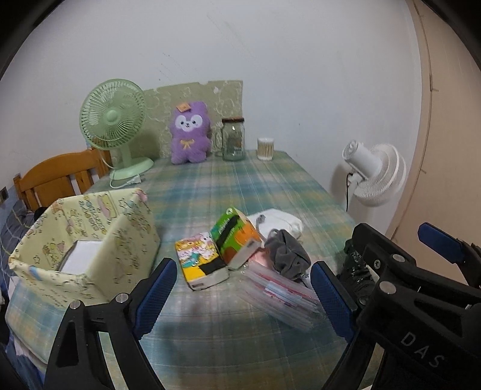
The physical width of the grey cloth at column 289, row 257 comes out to 3.6 cm.
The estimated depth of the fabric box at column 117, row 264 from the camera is 14.1 cm.
